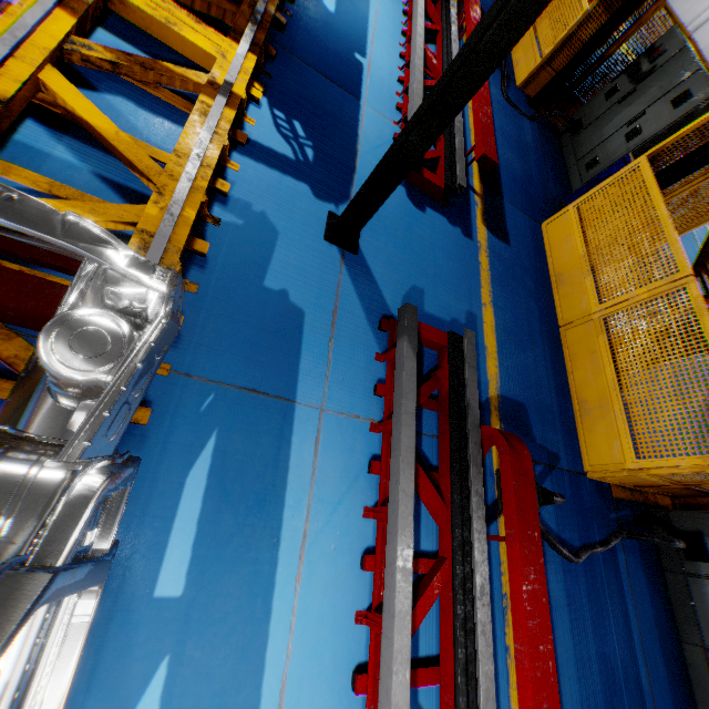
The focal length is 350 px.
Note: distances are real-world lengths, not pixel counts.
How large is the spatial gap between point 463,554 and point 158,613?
80.2 inches

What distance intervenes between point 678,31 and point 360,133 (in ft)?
22.0

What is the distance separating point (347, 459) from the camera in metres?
2.75

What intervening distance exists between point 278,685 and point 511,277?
15.9 ft

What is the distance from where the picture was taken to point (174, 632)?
1.91 metres

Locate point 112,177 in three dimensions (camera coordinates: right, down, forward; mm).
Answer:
(-1746, -1274, 2557)

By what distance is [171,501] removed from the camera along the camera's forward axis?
6.86 ft

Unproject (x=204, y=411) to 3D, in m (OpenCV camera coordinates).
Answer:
(-0.99, 0.38, 2.35)

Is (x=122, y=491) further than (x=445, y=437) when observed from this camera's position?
No

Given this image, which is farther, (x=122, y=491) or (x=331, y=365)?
(x=331, y=365)

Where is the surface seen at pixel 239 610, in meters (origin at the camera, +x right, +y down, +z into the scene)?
(-0.67, 1.51, 2.08)

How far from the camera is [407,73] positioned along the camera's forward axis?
16.9ft

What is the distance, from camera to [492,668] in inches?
92.5

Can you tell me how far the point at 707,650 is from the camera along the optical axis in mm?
3875

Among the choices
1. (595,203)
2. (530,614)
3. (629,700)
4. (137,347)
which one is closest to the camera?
(137,347)

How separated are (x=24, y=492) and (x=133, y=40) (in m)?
3.89

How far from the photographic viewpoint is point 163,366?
2303 mm

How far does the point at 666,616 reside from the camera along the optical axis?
4105mm

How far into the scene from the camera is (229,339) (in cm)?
260

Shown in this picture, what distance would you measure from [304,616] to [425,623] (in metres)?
0.99

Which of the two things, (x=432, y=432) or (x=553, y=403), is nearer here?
(x=432, y=432)

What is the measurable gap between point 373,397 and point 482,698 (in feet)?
6.86

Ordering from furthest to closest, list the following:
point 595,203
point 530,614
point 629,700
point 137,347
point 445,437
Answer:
point 595,203 → point 629,700 → point 445,437 → point 530,614 → point 137,347
